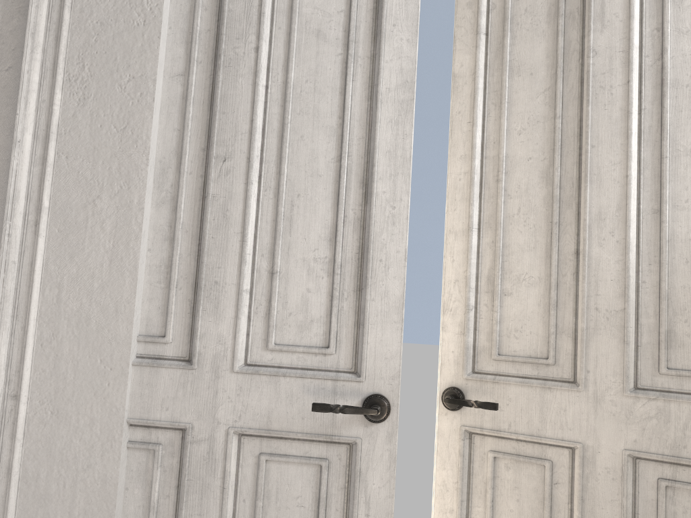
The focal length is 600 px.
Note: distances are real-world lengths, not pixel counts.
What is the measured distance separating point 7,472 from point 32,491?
93 millimetres

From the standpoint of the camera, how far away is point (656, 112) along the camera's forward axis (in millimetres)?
1819

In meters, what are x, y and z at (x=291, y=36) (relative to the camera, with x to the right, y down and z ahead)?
(-0.16, -0.70, 1.82)

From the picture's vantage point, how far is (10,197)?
179 centimetres

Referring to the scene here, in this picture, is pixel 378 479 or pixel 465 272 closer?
pixel 378 479

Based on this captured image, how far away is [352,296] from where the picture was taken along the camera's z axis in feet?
5.67

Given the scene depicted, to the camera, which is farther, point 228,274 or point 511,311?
point 511,311

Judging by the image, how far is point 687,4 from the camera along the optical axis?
5.94ft

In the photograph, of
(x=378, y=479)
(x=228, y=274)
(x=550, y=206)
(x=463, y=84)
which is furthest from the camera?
(x=463, y=84)

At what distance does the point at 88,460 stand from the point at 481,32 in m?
1.89

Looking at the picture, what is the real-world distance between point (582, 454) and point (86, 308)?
154 centimetres

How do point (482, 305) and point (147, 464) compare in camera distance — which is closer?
point (147, 464)

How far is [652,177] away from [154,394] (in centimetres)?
162

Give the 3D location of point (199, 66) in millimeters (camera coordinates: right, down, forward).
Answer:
(-453, -614, 1857)

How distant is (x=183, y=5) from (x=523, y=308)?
4.78ft

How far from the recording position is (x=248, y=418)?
171 centimetres

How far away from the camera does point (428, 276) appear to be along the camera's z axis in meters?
42.6

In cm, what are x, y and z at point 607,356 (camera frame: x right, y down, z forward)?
(79, 28, 179)

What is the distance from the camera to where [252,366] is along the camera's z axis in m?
1.74

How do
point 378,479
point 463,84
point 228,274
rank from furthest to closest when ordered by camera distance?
point 463,84
point 228,274
point 378,479

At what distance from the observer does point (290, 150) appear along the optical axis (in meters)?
1.80

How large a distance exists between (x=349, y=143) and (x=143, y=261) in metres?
0.71

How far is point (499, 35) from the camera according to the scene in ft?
6.89
